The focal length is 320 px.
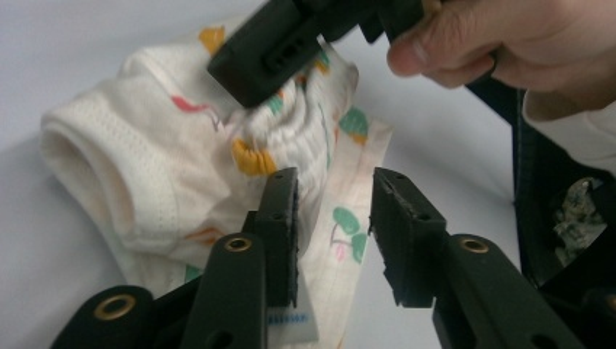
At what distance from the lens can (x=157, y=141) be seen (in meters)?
0.094

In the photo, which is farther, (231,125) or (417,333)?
(417,333)

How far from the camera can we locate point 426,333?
0.490ft

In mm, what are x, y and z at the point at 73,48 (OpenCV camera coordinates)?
(-105, -56, 140)

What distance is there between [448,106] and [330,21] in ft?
0.813

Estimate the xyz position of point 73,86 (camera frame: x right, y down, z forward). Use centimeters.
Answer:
(-9.7, -3.7, 12.9)

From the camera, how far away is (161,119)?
0.098 meters

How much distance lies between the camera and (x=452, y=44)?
12.3 cm

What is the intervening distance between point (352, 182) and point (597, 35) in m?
0.119

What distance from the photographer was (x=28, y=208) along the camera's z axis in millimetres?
99

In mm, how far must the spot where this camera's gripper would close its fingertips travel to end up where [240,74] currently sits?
56

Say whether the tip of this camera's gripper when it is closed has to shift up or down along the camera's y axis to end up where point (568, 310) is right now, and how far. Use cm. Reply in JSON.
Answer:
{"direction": "down", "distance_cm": 1.9}

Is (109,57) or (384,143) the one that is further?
(384,143)

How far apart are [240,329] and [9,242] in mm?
91

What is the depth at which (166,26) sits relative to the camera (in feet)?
0.578

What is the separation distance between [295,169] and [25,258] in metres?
0.083

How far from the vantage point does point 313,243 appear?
0.472 feet

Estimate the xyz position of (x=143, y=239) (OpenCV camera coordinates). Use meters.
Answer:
(-0.046, 0.018, 0.087)

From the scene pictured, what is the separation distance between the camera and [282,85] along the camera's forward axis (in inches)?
4.86

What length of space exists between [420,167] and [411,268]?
167mm

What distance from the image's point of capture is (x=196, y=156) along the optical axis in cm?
9.9

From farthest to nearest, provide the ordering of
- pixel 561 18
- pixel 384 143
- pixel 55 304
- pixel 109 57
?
pixel 384 143 > pixel 109 57 > pixel 561 18 > pixel 55 304

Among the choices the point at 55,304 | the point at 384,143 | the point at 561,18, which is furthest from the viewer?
the point at 384,143

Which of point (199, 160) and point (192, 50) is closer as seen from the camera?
point (199, 160)

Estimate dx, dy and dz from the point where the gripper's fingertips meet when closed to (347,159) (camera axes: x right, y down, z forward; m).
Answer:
(0.014, -0.017, 0.077)

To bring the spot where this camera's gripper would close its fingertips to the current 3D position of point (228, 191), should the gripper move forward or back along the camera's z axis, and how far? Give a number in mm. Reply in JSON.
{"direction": "back", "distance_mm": 23}

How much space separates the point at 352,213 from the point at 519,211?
0.611 feet
